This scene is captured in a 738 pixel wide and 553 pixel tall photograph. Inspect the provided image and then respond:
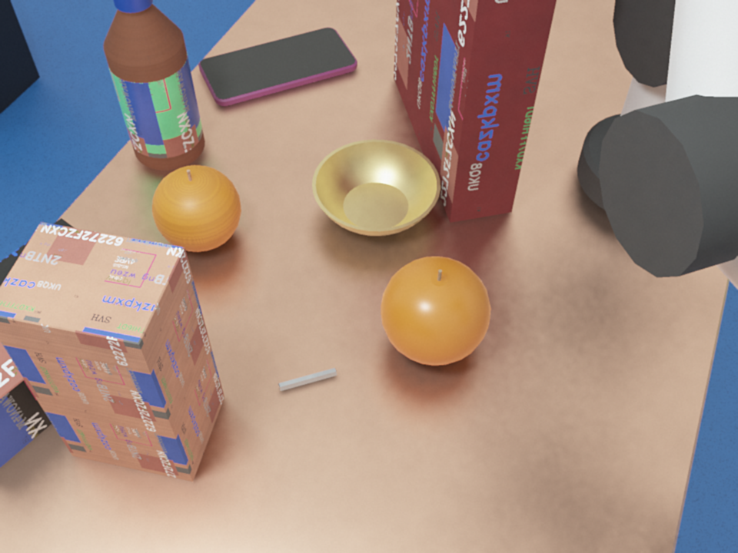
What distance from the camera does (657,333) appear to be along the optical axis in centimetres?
63.5

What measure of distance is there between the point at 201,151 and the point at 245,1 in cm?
153.3

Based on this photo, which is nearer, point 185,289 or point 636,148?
point 636,148

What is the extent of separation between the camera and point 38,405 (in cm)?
56.0

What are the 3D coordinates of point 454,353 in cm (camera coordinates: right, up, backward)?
(6.1, -5.5, -57.8)

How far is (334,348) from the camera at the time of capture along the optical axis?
2.051 ft

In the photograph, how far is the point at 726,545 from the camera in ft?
4.140

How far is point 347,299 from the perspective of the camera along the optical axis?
654 millimetres

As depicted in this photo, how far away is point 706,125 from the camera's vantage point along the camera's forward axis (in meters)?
0.378

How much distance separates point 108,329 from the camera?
428 millimetres

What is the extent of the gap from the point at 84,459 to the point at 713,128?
44.9 centimetres

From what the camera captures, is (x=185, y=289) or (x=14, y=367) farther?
(x=14, y=367)

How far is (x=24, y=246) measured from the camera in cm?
60.5

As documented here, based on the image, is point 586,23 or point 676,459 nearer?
point 676,459

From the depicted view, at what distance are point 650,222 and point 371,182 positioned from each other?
352 mm

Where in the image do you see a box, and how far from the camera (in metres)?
[114, 348], 0.432 metres

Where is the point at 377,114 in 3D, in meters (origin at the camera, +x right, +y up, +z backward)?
(0.008, 0.158, -0.793)

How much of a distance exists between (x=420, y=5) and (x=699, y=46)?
310 millimetres
